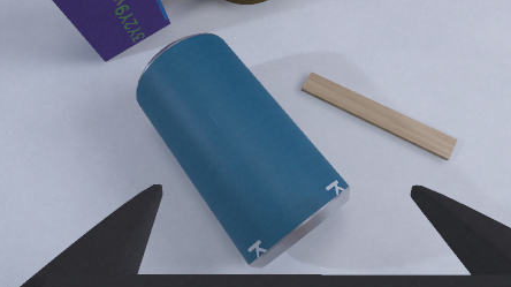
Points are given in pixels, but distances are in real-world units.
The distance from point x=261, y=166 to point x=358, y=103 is 10.6 cm.
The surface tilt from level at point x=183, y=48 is 9 degrees.
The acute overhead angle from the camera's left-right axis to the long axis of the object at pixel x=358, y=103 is 30 degrees.
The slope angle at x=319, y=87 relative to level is 0 degrees.
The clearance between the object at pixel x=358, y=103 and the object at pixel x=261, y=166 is 3.6 cm.
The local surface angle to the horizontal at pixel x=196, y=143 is 35 degrees.
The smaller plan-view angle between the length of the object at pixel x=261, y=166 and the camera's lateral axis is 53 degrees.
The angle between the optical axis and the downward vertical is 17 degrees.
